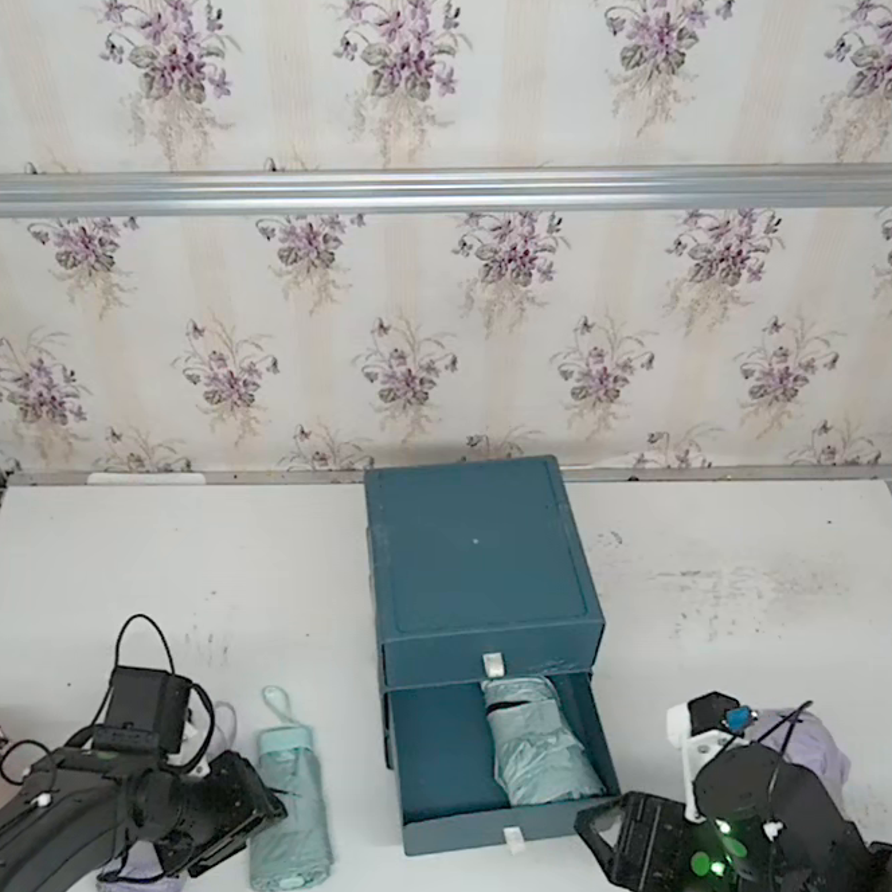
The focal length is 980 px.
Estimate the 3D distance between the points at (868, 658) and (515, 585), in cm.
48.0
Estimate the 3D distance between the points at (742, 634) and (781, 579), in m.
0.10
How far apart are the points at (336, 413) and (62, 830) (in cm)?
72.2
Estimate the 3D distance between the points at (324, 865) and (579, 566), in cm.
35.4
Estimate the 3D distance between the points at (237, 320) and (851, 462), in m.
0.80
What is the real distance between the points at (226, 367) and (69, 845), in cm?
69.9
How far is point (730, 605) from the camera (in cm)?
111.1
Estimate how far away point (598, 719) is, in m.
0.86
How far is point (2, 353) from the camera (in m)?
1.13
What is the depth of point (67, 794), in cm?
61.3
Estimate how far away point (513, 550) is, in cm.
86.5
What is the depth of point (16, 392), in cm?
116.7
